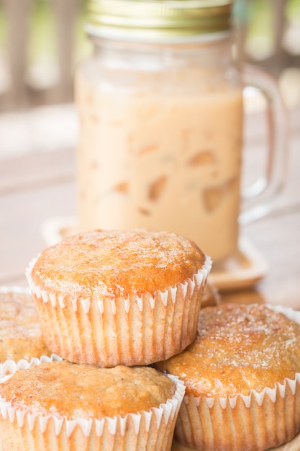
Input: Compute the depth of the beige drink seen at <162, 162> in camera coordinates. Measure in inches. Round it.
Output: 20
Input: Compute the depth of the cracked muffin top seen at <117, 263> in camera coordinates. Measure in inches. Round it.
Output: 16
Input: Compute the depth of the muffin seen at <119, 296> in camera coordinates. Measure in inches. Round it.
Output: 16
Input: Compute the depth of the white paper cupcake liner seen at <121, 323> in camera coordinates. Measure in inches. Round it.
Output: 16
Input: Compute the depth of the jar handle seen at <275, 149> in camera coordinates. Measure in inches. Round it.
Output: 23
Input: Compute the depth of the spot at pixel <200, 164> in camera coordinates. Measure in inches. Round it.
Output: 21
